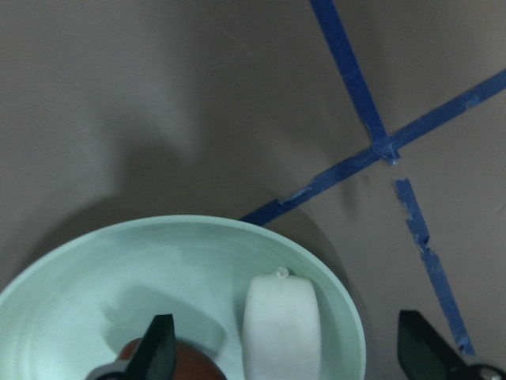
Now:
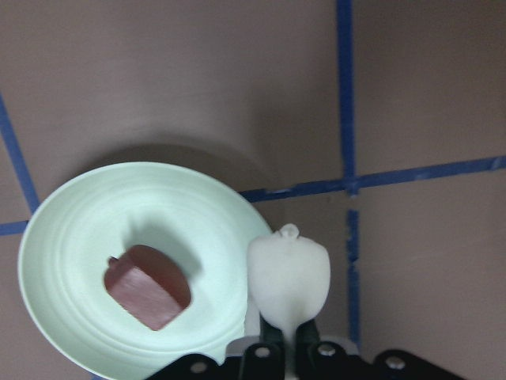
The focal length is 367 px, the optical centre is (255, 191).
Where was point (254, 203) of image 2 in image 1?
[269, 225]
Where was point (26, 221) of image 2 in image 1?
out of view
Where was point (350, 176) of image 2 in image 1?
[381, 137]
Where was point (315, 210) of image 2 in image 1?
[352, 201]
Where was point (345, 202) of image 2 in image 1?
[386, 174]
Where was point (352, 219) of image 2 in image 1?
[404, 192]
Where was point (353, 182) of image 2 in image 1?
[387, 144]
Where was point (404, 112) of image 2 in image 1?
[421, 22]
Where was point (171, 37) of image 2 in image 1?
[63, 40]
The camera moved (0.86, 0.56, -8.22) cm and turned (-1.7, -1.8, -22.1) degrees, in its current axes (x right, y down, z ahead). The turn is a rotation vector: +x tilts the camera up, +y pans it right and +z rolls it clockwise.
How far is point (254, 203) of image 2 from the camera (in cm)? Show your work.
Match in image 1: (269, 225)
Lens distortion: small
Corrected for the turn = (269, 225) rotated by (1.7, 1.8, 22.1) degrees = (268, 219)
Parallax in y = 219 - 203 = 16 px
Pixels from centre = 219 - 191 = 28 px
Depth = (focal length * move down - pixels from centre * move ahead) / parallax = (367 * 0.56 - 28 * (-8.22)) / 16 = (205.52 - (-230.16)) / 16 = 435.68 / 16 = 27.2 cm
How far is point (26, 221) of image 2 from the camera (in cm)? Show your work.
Match in image 1: out of view, so can't triangulate
Depth by eye ~ 28.7 cm
